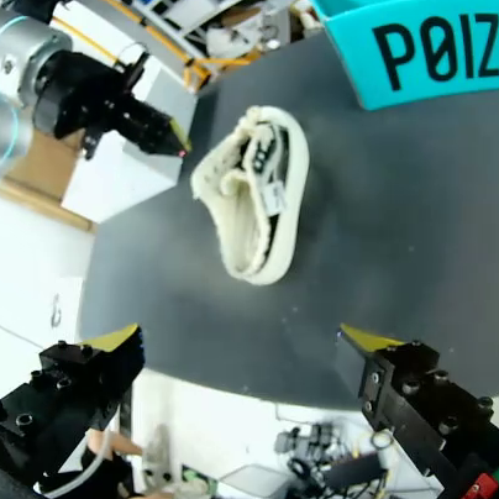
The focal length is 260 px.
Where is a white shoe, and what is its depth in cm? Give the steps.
Position in the image: (239, 199)
Edge pixels: (192, 183), (300, 201)
Size in the image = √((300 − 192)² + (201 − 183)²) = 109 px
Actual size ≈ 13.7 cm
Distance from the camera = focal length × actual size ÷ size in the image = 260 × 13.7 ÷ 109 = 32.7 cm
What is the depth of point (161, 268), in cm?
46.2
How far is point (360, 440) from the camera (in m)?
0.627
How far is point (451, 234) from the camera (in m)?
0.204
